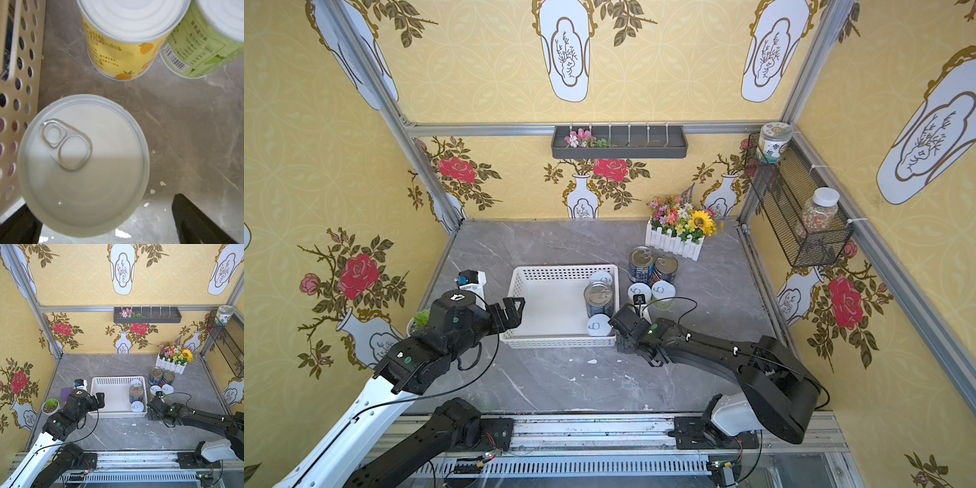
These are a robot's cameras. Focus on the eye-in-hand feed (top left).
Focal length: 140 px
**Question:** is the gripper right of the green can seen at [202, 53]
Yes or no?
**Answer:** No

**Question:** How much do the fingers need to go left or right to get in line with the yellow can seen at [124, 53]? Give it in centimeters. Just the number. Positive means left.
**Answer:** -1.3

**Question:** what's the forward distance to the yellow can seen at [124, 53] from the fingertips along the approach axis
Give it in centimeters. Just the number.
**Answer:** 5.0

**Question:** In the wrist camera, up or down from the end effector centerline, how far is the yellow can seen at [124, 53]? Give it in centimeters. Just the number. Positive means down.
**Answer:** -8.5

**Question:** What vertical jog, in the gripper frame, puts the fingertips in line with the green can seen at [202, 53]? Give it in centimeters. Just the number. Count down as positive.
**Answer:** -8.5

